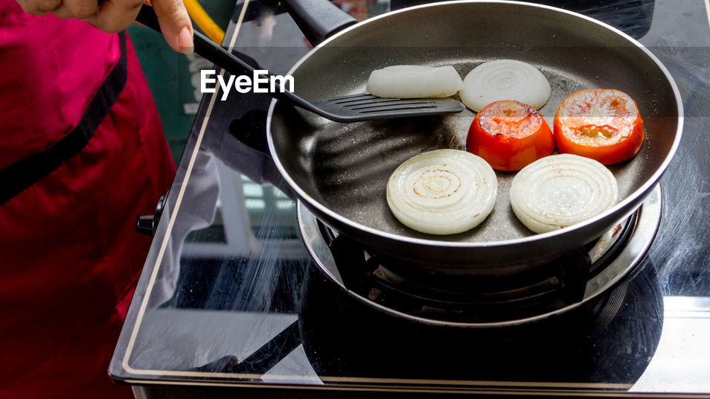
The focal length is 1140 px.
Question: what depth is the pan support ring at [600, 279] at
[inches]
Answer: The depth is 26.4 inches.

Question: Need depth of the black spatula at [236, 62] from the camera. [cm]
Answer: 70.7 centimetres from the camera.

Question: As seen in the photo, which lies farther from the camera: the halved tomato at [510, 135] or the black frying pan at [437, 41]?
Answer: The black frying pan is further.

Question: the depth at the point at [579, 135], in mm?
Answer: Close to 706 millimetres.

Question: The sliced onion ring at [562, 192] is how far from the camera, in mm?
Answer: That's 663 millimetres.

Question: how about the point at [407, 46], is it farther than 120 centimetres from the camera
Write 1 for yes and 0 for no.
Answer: 0

